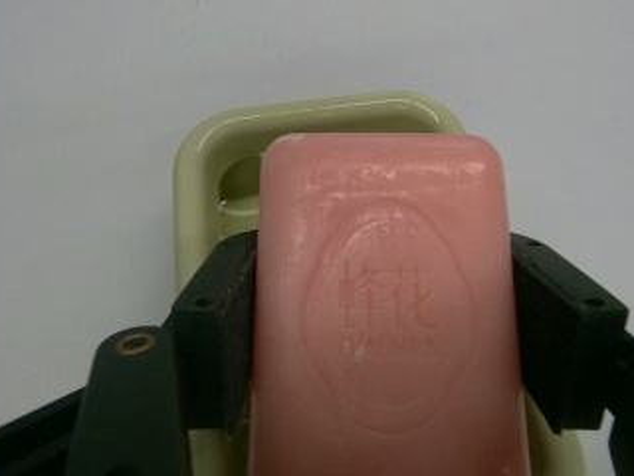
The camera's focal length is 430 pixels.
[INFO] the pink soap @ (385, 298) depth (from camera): 7.8 centimeters
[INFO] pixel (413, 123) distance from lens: 13.1 centimeters
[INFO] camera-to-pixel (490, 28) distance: 18.5 centimeters
